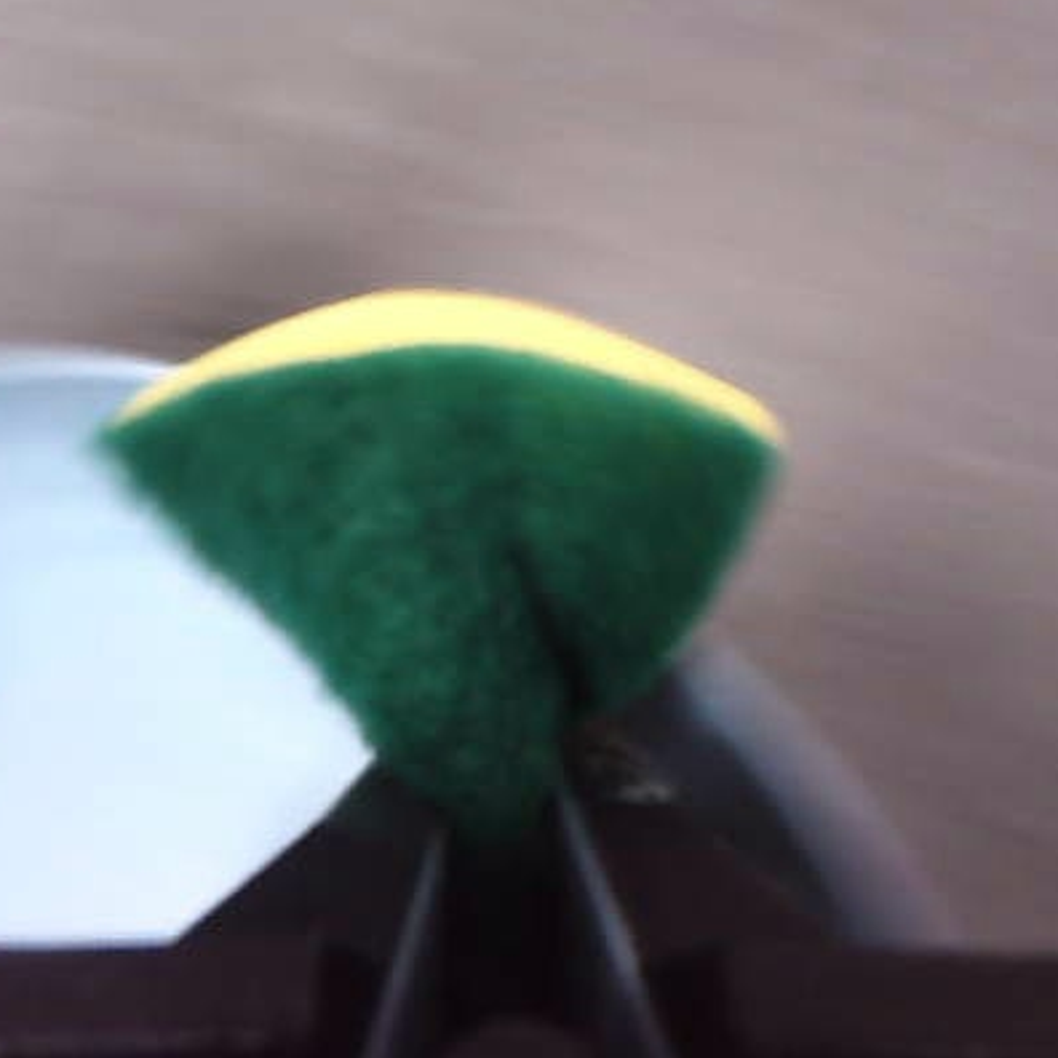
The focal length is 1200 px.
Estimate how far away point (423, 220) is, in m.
0.40
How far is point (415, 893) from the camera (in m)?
0.09
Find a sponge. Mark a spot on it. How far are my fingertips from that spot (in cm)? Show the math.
Where the fingertips would meet: pixel (498, 715), depth ~ 13.4 cm
Sponge: pixel (487, 500), depth ~ 9.9 cm
Ahead = object depth - fingertip depth = 9.9 - 13.4 = -3.5 cm
Right of the fingertips ~ -0.1 cm
Down from the fingertips ~ -2.4 cm
Distance = sqrt(ahead**2 + right**2 + down**2) = sqrt((-3.5)**2 + (-0.1)**2 + (-2.4)**2) = 4.2 cm
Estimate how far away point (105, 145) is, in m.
0.42
